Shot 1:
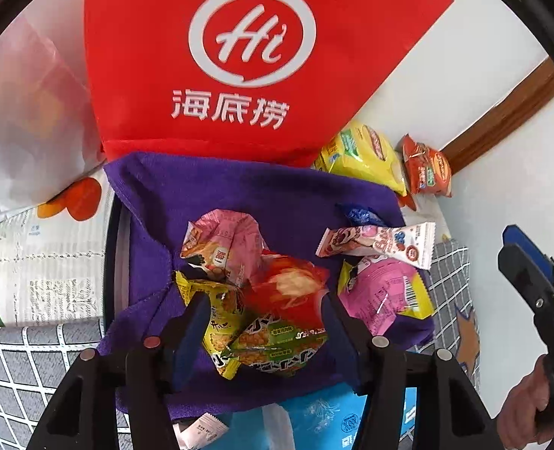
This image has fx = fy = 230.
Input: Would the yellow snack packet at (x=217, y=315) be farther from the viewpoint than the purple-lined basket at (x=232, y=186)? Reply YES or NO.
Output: NO.
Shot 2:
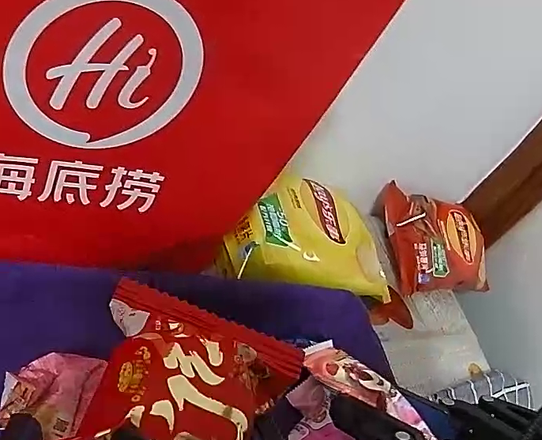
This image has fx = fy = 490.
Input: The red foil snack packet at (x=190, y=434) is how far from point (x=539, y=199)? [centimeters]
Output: 65.3 cm.
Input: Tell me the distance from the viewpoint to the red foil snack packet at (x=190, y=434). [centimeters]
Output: 9.5 cm.
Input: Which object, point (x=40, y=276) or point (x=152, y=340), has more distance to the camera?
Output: Point (x=40, y=276).
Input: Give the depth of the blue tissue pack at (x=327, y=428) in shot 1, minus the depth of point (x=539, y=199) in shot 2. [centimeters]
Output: -49.3 cm.
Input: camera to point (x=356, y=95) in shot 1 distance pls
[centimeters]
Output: 17.1 cm.
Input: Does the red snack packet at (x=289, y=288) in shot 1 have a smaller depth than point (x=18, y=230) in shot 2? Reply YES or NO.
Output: YES.
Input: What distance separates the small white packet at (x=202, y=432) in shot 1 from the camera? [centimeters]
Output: 10.4 cm.
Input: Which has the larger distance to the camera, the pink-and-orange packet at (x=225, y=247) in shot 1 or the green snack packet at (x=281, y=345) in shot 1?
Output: The pink-and-orange packet.
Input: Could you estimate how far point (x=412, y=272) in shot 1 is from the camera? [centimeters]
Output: 20.5 cm.
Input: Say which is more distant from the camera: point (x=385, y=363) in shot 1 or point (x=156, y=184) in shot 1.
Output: Point (x=156, y=184) in shot 1.
